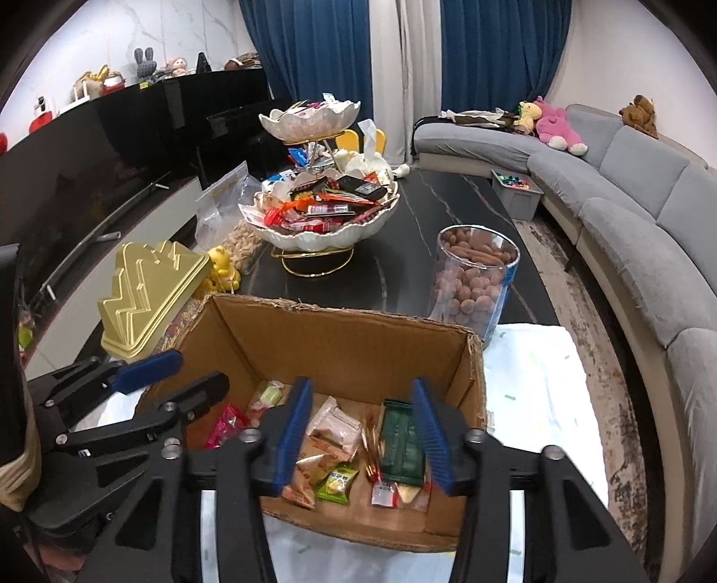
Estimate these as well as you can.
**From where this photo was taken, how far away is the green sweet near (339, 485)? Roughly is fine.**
approx. 9 inches

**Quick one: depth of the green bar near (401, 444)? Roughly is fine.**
approx. 10 inches

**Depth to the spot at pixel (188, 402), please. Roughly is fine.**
approx. 4 inches

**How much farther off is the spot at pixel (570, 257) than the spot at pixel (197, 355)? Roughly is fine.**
approx. 32 inches

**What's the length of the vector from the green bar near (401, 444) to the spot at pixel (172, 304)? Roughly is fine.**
approx. 13 inches

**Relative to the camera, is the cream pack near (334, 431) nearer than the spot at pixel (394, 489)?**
no

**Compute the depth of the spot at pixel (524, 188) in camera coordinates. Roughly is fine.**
approx. 51 inches

